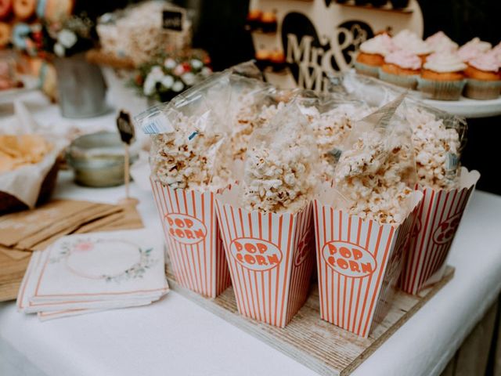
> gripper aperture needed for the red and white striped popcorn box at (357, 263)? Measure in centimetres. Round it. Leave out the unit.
9
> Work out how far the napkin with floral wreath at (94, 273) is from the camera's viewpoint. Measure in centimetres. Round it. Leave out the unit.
84
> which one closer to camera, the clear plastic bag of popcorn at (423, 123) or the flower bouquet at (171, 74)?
clear plastic bag of popcorn
